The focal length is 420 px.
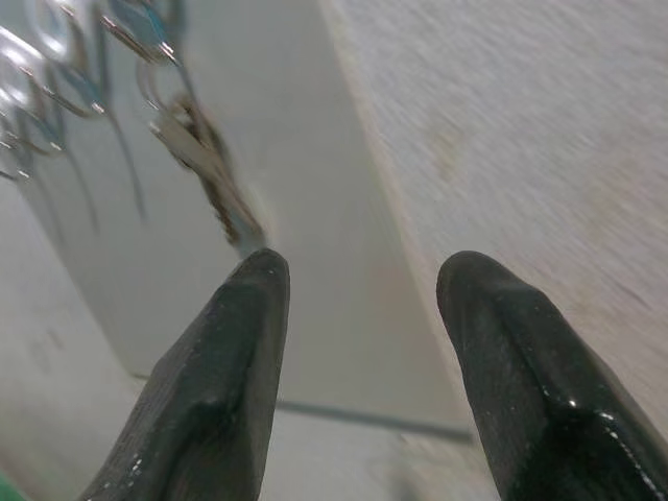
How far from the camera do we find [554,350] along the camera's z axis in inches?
2.43

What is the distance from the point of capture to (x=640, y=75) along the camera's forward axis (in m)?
0.079

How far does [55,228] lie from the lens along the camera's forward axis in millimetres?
267

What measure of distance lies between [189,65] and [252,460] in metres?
0.121

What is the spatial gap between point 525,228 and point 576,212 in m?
0.012

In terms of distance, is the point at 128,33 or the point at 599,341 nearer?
the point at 599,341

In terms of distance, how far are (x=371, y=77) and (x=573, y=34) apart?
0.150 ft

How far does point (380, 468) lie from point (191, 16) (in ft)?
0.604

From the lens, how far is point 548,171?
3.73 inches

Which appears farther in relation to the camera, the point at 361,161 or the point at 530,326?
the point at 361,161

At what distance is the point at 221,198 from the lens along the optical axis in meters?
0.154

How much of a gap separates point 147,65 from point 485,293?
0.135m

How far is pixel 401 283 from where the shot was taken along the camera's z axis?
127 mm

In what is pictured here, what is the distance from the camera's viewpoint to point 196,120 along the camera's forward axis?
0.144 m

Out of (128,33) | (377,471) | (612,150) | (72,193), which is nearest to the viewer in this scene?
(612,150)

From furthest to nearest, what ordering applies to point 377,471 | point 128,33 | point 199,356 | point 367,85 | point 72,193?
point 72,193
point 377,471
point 128,33
point 367,85
point 199,356

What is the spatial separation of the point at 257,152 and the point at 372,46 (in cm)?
5.2

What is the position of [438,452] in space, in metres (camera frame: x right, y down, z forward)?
(0.038, 0.074, 0.150)

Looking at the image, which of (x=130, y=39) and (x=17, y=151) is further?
(x=17, y=151)

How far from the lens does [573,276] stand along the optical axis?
10.0 cm

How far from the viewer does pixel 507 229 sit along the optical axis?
4.14 inches

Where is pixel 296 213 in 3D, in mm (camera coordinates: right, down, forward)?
(-12, -11, 140)

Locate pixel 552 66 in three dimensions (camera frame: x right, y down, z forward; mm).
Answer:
(45, -37, 86)
